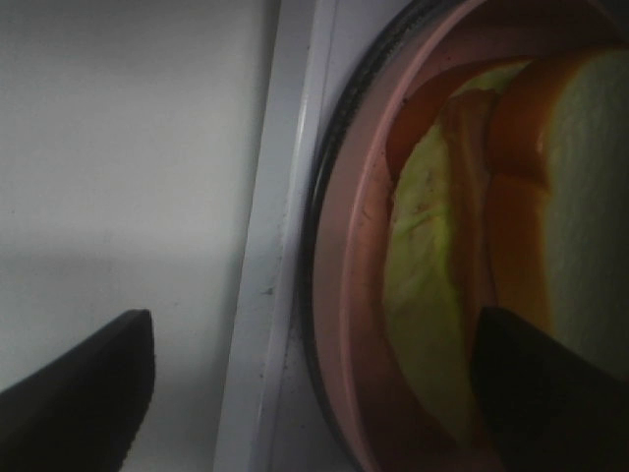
[INFO] sensor-to-spot at pixel 494,372 distance: 11.0 centimetres.
[INFO] depth margin the spot at pixel 191,301 over the spot at pixel 624,406: 12.5 centimetres.
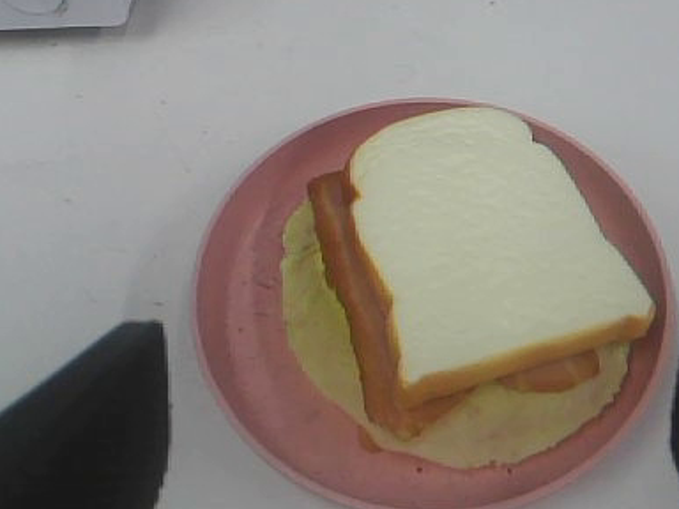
[INFO] sensor-to-stacked white-bread ham sandwich seen at 467,265 distance: 36.6 centimetres.
[INFO] depth margin the spot at pixel 504,372 over the spot at pixel 50,460: 25.9 centimetres.
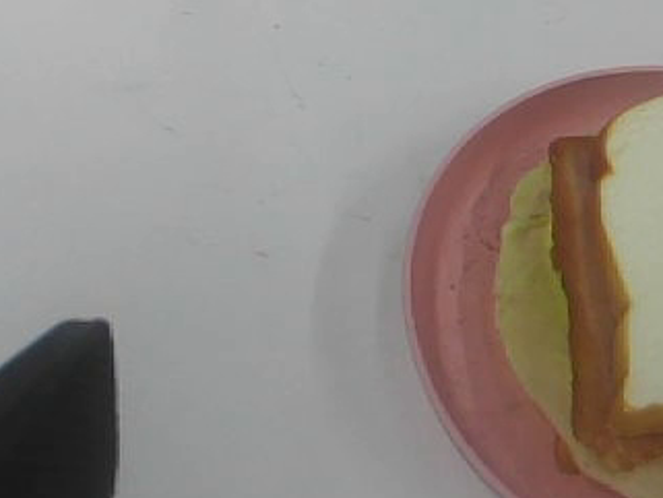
[INFO] sensor-to-round pink plate seen at 449,290 distance: 40.3 centimetres.
[INFO] depth margin the spot at pixel 290,164 over the spot at pixel 577,253: 8.6 centimetres.
